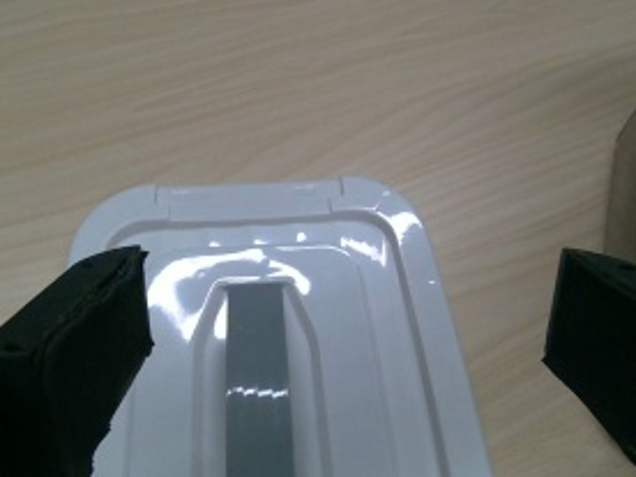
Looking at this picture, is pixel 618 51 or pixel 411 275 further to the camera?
pixel 618 51

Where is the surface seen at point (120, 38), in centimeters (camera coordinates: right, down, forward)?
(-12.7, -12.9, 31.9)

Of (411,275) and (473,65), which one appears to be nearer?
(411,275)

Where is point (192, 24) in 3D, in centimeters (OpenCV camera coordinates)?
(-8.3, -14.1, 33.0)

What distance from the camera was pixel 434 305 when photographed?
22.5 centimetres

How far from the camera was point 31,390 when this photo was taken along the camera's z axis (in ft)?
0.205

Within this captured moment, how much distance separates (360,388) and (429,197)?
110mm

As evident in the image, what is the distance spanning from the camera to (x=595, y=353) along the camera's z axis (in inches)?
3.33

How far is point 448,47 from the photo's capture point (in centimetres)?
33.4

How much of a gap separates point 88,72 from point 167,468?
0.234 metres

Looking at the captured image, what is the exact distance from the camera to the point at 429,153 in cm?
28.4

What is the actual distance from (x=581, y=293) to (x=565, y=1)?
36.1 centimetres

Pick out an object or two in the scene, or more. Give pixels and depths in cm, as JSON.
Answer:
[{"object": "white lid", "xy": [277, 319], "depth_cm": 21.2}]

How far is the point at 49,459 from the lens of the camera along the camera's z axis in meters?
0.065

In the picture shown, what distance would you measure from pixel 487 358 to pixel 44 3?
35.2 centimetres

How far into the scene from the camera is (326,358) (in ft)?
0.715

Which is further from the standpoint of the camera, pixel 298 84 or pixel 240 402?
pixel 298 84

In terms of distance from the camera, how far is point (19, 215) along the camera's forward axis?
0.245 meters
